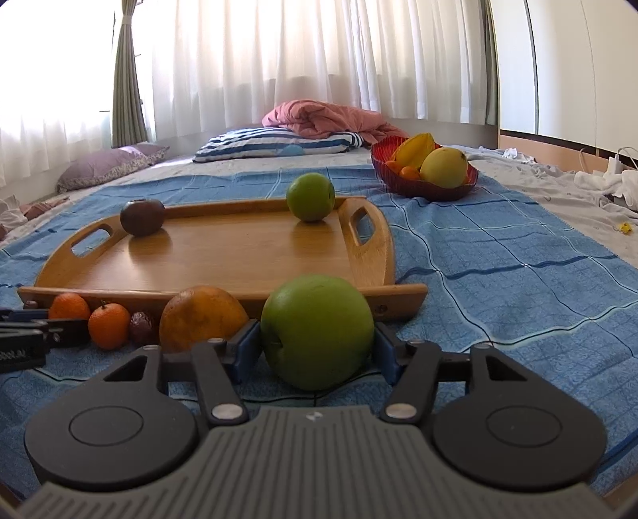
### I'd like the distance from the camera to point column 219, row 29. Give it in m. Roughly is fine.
1.32

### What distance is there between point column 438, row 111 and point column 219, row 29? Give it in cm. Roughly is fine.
139

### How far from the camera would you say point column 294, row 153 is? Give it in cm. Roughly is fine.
111

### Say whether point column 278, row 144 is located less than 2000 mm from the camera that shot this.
yes

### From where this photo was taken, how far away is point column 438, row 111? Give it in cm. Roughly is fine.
151

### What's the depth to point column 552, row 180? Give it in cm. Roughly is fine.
61

